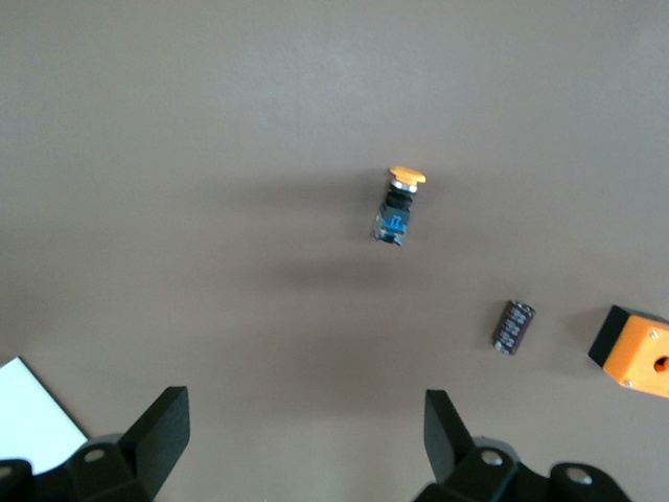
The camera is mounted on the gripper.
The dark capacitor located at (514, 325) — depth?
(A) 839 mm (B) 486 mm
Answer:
B
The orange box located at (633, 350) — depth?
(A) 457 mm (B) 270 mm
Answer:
A
